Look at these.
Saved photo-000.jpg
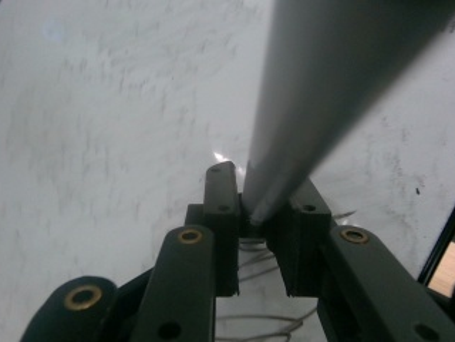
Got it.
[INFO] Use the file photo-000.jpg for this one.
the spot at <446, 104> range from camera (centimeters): 10.6
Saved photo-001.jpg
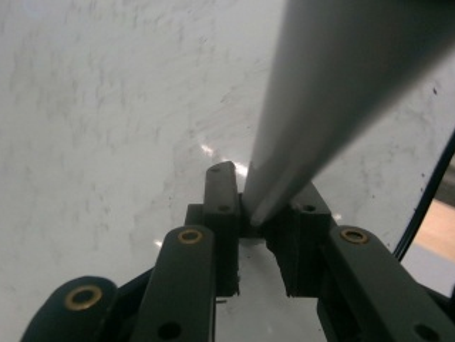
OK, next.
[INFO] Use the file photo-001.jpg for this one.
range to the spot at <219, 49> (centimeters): 15.3
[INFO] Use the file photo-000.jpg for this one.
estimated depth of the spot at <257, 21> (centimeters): 15.2
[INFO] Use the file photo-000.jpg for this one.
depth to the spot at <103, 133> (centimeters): 17.7
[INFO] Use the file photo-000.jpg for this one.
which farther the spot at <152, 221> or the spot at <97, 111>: spot at <97, 111>
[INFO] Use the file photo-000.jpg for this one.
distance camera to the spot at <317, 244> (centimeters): 7.5
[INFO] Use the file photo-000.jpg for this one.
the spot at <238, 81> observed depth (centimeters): 14.7
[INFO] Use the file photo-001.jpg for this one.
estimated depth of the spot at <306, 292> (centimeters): 7.7
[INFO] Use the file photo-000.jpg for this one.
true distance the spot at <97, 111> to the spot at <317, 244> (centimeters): 15.7
